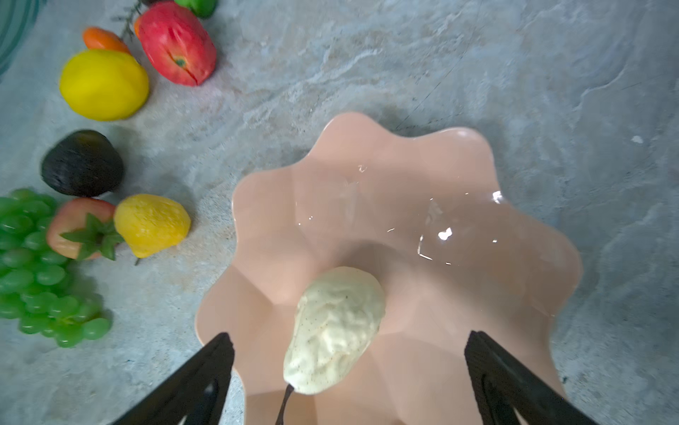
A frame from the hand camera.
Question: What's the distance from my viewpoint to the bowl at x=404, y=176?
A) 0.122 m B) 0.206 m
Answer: B

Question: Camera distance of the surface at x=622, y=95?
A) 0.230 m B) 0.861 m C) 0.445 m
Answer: A

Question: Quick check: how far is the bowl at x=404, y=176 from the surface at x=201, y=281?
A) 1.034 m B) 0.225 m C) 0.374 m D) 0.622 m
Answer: B

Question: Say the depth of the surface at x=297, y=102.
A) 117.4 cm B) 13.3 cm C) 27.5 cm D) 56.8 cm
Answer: C

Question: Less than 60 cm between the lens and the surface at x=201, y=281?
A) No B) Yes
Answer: B

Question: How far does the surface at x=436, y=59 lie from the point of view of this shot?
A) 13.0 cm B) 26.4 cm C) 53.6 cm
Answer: B

